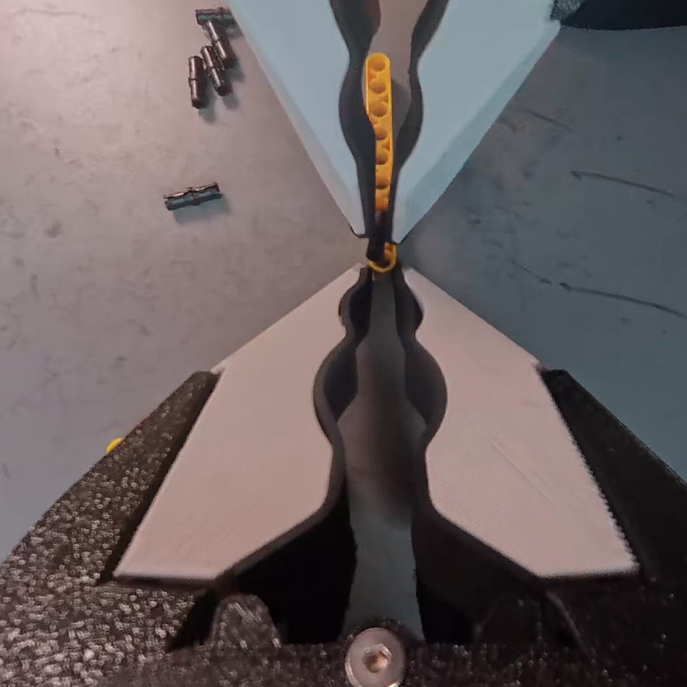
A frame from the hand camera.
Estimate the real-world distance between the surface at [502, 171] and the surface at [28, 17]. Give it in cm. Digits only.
16.5

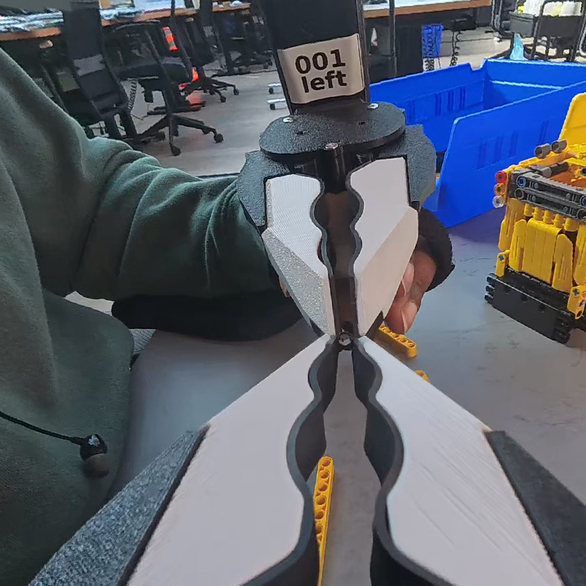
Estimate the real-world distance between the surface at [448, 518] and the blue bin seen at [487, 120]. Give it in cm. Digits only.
43.8

